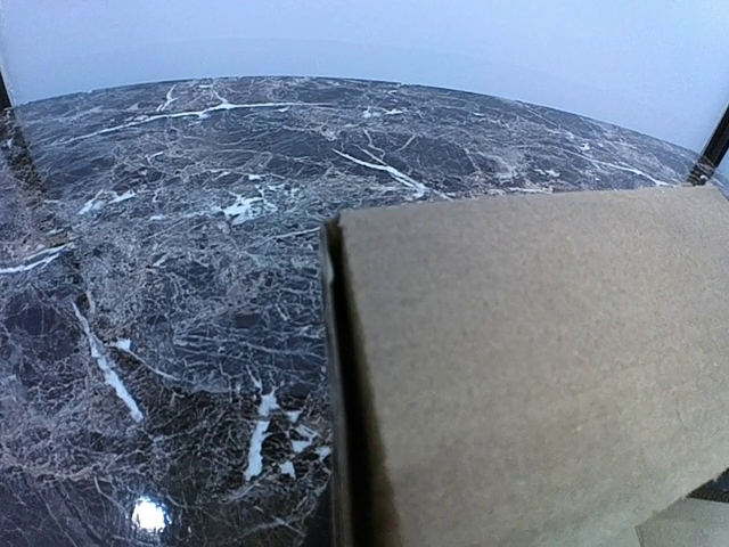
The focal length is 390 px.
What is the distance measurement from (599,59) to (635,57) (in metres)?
0.066

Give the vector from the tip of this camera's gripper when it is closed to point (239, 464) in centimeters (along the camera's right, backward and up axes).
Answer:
(-4.8, -4.5, -2.1)

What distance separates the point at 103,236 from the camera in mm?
212

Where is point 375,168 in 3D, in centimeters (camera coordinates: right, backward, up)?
(1.5, -28.0, 7.9)

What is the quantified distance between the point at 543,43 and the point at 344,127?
307 millimetres

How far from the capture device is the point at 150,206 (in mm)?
233

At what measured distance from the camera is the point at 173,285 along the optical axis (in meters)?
0.193

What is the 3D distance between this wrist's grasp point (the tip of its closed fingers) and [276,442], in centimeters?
6.5

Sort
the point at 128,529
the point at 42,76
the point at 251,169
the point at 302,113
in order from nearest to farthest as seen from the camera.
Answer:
the point at 128,529 → the point at 251,169 → the point at 302,113 → the point at 42,76

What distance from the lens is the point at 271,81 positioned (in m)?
0.385

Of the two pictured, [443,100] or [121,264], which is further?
[443,100]

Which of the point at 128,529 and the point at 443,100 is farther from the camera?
the point at 443,100

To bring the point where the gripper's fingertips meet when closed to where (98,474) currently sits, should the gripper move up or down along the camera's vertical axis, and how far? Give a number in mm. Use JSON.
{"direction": "down", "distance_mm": 29}

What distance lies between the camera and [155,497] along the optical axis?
0.122m

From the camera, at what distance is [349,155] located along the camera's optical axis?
0.948 ft

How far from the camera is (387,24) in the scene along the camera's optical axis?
1.258 feet

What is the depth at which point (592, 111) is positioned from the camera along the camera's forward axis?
0.462m

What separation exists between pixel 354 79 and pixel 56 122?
34.3 centimetres

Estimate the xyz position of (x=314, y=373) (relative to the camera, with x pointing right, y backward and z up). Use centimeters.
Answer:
(-1.8, -16.8, -4.3)

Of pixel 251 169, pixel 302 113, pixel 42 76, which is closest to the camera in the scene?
pixel 251 169

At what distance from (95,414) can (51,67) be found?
494 mm

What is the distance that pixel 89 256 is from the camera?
199 mm

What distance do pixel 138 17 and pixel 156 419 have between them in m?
0.447

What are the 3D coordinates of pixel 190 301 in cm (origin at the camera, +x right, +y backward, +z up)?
(-8.4, -18.8, -1.3)

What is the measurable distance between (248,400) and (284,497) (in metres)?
0.044

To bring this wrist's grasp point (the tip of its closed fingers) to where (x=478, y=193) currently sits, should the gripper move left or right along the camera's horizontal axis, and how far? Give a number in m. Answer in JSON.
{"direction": "right", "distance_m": 0.089}

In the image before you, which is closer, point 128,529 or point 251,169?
point 128,529
